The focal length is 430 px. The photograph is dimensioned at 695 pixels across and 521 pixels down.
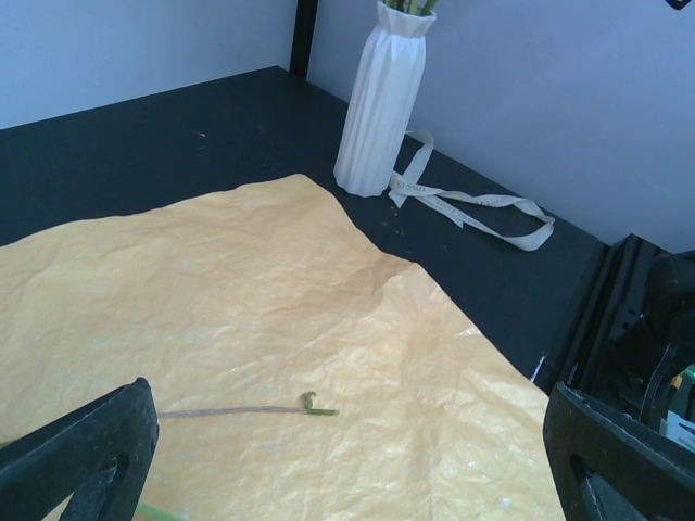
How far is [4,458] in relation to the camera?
6.1 centimetres

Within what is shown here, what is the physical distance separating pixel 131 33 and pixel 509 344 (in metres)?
0.668

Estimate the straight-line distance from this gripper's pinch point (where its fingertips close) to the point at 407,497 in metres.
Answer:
0.284

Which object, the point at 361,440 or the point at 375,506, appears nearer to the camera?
the point at 375,506

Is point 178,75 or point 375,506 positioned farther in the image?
point 178,75

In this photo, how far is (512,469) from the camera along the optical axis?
14.41 inches

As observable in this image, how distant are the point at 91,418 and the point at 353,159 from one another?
53.5 centimetres

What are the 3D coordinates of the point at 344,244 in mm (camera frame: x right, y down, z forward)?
(-6, -23, 528)

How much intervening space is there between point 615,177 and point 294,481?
25.84 inches

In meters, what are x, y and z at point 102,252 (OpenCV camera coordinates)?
(-0.254, -0.011, 0.435)

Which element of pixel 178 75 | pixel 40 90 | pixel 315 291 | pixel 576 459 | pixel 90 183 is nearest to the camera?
pixel 576 459

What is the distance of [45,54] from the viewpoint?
1.781 feet

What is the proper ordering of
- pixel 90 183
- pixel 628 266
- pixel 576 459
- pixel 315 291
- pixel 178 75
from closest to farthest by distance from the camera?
pixel 576 459, pixel 315 291, pixel 90 183, pixel 628 266, pixel 178 75

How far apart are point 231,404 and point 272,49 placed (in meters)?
0.744

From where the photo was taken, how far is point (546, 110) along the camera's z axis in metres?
0.686

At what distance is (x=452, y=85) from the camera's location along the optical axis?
755 mm

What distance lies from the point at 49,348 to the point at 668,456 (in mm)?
420

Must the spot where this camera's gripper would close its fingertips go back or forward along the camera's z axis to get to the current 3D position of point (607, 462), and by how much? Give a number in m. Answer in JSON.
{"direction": "back", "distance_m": 0.023}

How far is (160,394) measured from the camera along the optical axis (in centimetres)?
34.9

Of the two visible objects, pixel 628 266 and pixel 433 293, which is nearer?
pixel 433 293

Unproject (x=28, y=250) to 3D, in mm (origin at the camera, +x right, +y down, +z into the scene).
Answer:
(-318, -13, 418)

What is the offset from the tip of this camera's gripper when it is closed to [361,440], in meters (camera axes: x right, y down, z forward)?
(0.009, 0.116, 0.263)

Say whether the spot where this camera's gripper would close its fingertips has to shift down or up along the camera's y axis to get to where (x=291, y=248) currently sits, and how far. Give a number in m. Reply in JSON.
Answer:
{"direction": "up", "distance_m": 0.051}

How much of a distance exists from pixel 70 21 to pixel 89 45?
36mm

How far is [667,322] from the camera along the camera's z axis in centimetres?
39.8

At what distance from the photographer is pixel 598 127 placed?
0.653 metres

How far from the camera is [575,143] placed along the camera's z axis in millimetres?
685
